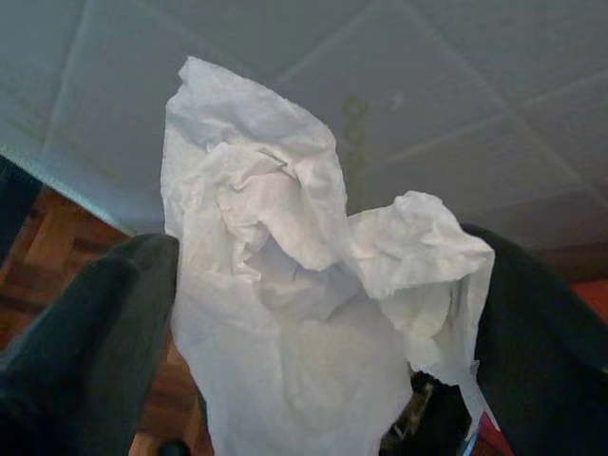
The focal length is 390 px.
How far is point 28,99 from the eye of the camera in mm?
344

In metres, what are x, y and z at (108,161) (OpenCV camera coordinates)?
(-0.224, -0.072, 0.440)

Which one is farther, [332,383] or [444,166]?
[444,166]

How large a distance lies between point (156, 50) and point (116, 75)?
0.054 meters

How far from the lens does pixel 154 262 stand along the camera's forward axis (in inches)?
3.12

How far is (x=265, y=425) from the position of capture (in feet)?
0.288

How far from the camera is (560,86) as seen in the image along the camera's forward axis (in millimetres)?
212

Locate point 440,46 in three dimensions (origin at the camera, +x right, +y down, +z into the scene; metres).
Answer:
(0.072, -0.094, 0.203)

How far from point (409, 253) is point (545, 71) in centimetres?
18.8

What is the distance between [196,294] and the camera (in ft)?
0.292

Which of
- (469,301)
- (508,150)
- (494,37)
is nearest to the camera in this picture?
(469,301)

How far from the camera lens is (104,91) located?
30.5 cm

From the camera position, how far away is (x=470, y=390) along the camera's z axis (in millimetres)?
83

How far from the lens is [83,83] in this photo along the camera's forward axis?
11.80 inches

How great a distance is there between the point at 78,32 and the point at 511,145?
11.80 inches

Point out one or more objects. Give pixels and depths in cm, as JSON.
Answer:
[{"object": "crumpled white tissue", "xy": [286, 285], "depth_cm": 9.7}]

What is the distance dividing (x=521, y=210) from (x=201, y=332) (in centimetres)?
35.5

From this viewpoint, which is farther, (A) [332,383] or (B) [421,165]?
(B) [421,165]
